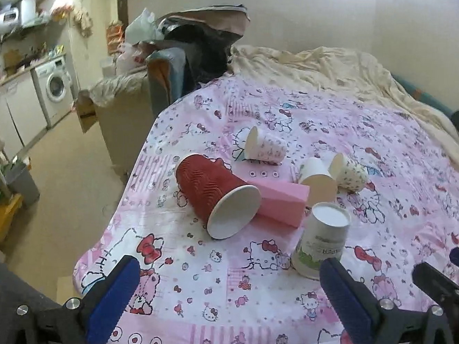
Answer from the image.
Relative to the pink block near (284, 199), where is the red ribbed cup near (223, 201) along the camera's left/right, up/down and forward/back axes? Measure in m. Count right and up and forward as positive. Return JSON. -> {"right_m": -0.086, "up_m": -0.002, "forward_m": -0.050}
To get to the white paper cup near (326, 229), must the red ribbed cup near (223, 201) move right or left in the picture? Return JSON. -> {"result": "right"}
is a 0.1 m opening between the fingers too small for the red ribbed cup near (223, 201)? Return JSON. -> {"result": false}
